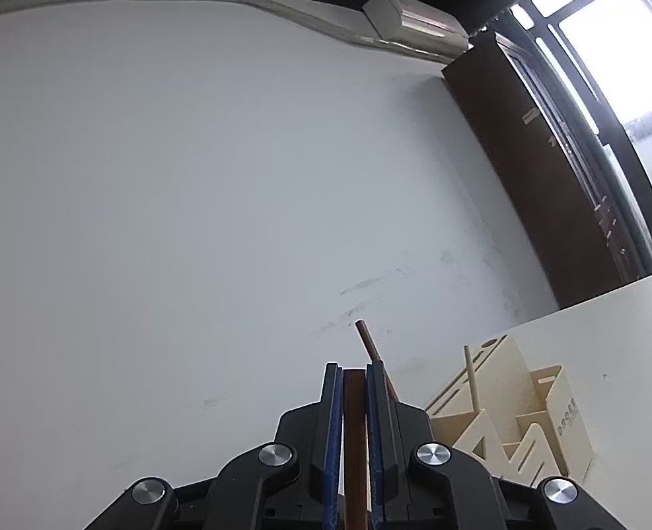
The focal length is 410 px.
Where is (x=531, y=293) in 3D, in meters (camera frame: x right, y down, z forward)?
(1.106, 0.146, 1.997)

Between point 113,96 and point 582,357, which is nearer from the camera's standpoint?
point 582,357

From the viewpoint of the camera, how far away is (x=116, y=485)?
2.335 ft

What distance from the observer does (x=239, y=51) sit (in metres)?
1.390

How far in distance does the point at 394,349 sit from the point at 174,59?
1243 mm

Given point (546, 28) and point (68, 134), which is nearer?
point (68, 134)

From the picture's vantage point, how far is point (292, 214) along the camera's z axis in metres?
1.263

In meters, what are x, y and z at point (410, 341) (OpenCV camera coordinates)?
(0.288, 0.261, 1.355)

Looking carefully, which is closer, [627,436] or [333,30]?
[627,436]

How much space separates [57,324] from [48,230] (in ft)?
0.763

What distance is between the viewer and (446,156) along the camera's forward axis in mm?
1957

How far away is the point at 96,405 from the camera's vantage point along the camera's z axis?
75.9cm

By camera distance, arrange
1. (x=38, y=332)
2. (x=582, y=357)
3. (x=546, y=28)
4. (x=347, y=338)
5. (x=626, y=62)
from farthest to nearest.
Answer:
(x=546, y=28) > (x=626, y=62) > (x=347, y=338) > (x=38, y=332) > (x=582, y=357)

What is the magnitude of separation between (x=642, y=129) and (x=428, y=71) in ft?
5.782

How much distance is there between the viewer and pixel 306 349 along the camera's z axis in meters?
1.115

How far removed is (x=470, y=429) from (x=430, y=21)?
2.537 m

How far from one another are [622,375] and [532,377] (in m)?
0.193

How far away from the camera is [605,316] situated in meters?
0.628

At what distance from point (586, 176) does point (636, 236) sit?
854mm

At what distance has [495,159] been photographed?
221.4 cm

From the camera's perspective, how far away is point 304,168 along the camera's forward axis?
1.361 metres

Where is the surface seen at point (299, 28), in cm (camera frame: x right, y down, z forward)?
(-14.4, -110.3, 166.5)

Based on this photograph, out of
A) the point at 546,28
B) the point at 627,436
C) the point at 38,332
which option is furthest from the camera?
the point at 546,28
